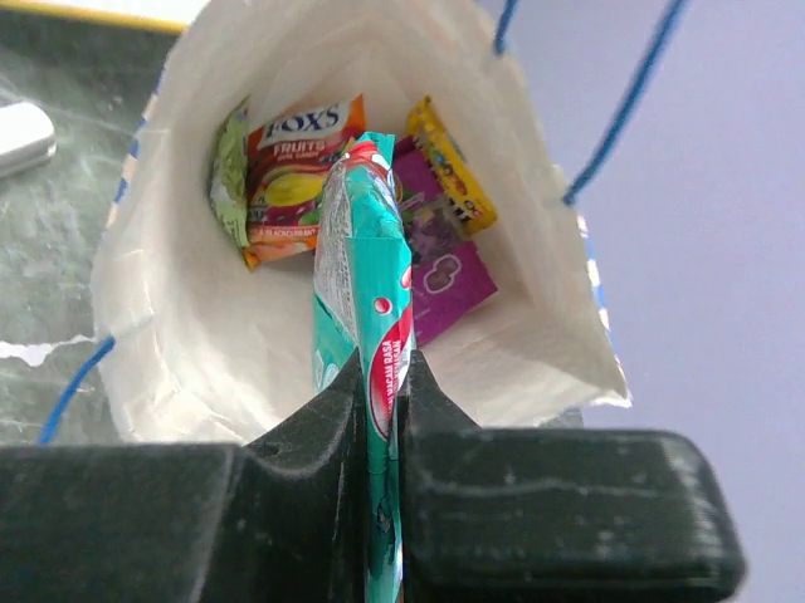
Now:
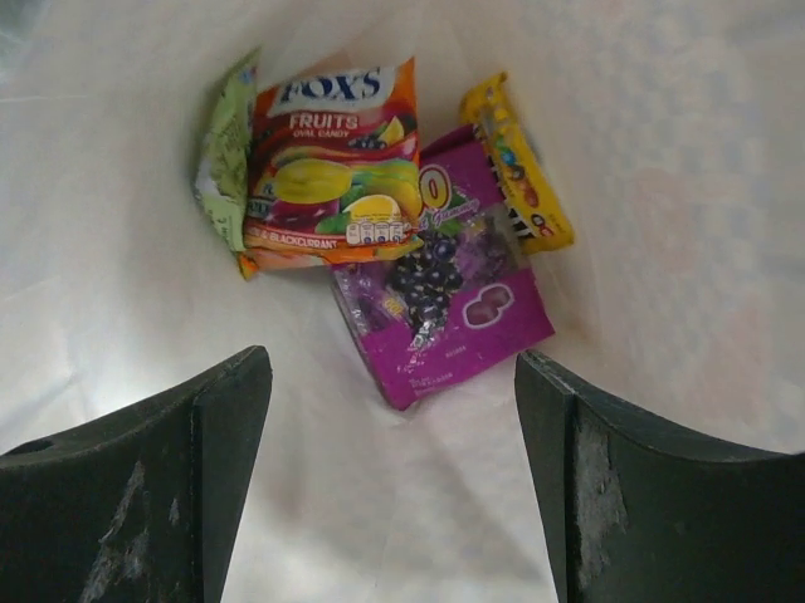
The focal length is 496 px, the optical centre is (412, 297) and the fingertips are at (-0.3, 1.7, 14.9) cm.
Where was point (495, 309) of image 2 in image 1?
[448, 276]
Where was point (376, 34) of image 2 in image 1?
[333, 80]
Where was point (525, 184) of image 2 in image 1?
[454, 177]
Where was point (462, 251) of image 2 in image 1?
[417, 234]
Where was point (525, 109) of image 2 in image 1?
[446, 122]
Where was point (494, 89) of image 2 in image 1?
[423, 109]
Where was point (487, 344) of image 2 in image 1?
[445, 305]
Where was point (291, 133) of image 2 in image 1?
[275, 158]
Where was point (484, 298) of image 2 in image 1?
[439, 268]
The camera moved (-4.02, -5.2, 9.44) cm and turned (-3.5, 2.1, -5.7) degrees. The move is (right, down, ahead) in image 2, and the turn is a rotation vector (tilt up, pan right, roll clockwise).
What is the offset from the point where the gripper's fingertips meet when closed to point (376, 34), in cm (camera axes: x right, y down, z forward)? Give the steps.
Match in image 1: (333, 80)
Lens distortion: small
With the camera's turn undone = (333, 80) rotated by (3.5, -2.1, 5.7) degrees = (336, 33)
Disparity in x = 336 − 376 = -40 px
Pixels from centre = 336 − 412 = -76 px
Depth = (focal length × move right − pixels from centre × move ahead) / disparity = (496 × (-4.02) − (-76) × 9.44) / (-40) = (-1993.92 − (-717.44)) / (-40) = -1276.48 / (-40) = 31.9 cm
Right of the camera ≈ -2.3 cm
Down from the camera ≈ -17.2 cm
Offset = (right, down, depth) − fingertips = (-2.3, -17.2, 31.9) − (-0.3, 1.7, 14.9) = (-2.0, -18.9, 17.0) cm
Would closing now pinch that exact spot? no
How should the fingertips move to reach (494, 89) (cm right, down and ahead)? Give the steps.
Match in image 1: (423, 109)
Lens distortion: small
With the camera's turn undone = (423, 109) rotated by (3.5, -2.1, 5.7) degrees = (426, 75)
Disparity in x = 426 − 494 = -68 px
Pixels from centre = 426 − 412 = 14 px
Depth = (focal length × move right − pixels from centre × move ahead) / disparity = (496 × (-4.02) − 14 × 9.44) / (-68) = (-1993.92 − 132.16) / (-68) = -2126.08 / (-68) = 31.3 cm
Right of the camera ≈ 5.3 cm
Down from the camera ≈ -13.2 cm
Offset = (right, down, depth) − fingertips = (5.3, -13.2, 31.3) − (-0.3, 1.7, 14.9) = (5.6, -14.9, 16.4) cm
Would closing now pinch that exact spot? no
